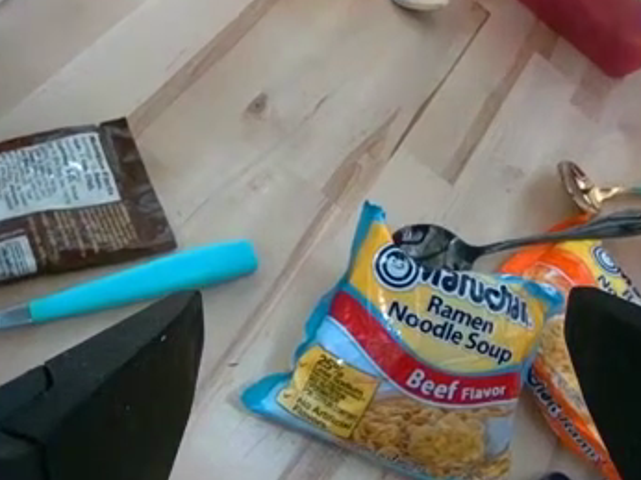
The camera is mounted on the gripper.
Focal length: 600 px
Measured at the fingertips, my distance to the brown sachet @ [13, 202] is 9 inches.
Measured at the fingertips, my distance to the beef ramen packet @ [430, 353] is 7 inches.
Measured at the fingertips, my distance to the blue-handled spoon @ [30, 314] is 8 inches.
